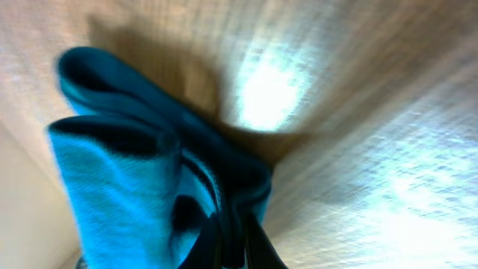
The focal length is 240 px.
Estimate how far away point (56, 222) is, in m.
0.72
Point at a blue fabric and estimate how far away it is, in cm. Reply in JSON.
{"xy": [154, 172], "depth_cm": 8.0}
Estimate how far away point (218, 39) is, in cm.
6.7
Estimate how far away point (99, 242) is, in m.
0.10
